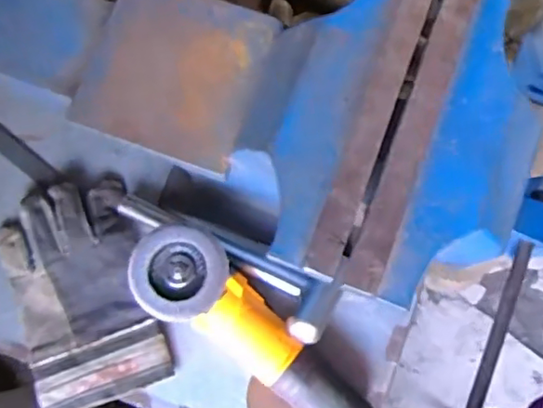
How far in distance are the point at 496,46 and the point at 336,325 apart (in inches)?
12.55

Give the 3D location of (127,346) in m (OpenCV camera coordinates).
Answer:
(-0.154, 0.153, 0.646)

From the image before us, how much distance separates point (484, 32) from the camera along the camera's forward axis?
1.481ft

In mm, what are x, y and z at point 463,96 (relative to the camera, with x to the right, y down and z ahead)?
(144, -81, 444)

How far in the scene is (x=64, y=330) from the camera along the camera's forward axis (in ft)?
2.151

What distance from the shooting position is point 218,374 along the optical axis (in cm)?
64.3

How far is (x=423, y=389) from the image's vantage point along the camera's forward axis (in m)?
1.134

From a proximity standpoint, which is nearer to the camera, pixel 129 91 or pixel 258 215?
pixel 129 91

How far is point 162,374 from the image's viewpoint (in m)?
0.637

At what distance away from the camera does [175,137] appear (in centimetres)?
49.8

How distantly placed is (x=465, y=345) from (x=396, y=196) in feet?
2.726

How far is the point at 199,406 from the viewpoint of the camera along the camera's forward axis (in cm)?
64.2

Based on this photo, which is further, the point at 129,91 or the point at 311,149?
the point at 129,91

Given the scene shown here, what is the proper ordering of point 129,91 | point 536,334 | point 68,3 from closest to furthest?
point 129,91
point 68,3
point 536,334

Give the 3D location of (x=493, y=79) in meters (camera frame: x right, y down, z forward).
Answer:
(0.166, -0.093, 0.444)

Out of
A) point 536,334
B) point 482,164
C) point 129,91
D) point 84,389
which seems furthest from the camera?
point 536,334

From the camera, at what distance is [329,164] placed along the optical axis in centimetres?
43.7

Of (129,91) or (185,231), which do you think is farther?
(185,231)

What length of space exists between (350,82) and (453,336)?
0.841 meters

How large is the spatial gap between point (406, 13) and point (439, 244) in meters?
0.172

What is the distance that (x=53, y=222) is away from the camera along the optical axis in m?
0.659

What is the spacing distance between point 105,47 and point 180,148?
0.370 feet
